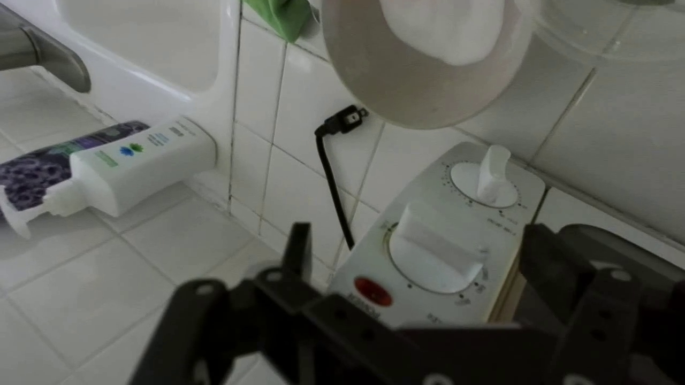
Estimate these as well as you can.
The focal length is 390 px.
Work out how far the white bottle at (142, 163) is from the camera's viewpoint. In mm, please. Digits only.
Answer:
406
How far is the surface at (145, 77) from me, looking through this camera, in mm? Digits only.
Answer:
495
Which of the bowl at (428, 99) or the surface at (100, 92) is the shorter distance from the camera?
Answer:
bowl at (428, 99)
How far does the surface at (632, 318) lie from the point of view of this shot, in mm? Digits only.
Answer:
90
What depth would a depth sensor at the camera report for the surface at (147, 42), in mm? Digits only.
Answer:
472
Is the surface at (511, 333) farther from the camera than the surface at (132, 193), or is it the other way around?
Answer:
surface at (132, 193)
How far is the surface at (312, 317) from where the picture was taken, in mm? Digits only.
Answer:
90
